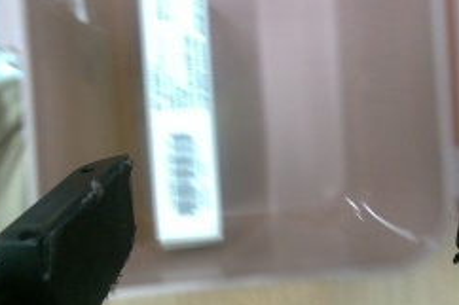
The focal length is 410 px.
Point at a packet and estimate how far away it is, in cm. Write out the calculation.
Position in the image: (181, 95)
Opposite edges: (146, 92), (212, 87)
Size in pixels = sqrt((212 - 146)**2 + (92 - 87)**2) = 66 px
True size ~ 2.9 cm
Depth = focal length * true size / size in pixels = 410 * 2.9 / 66 = 18.0 cm
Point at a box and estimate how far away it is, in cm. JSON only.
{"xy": [348, 74], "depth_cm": 28.0}
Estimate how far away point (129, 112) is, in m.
0.27
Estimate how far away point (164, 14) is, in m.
0.18
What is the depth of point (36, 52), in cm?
15.5
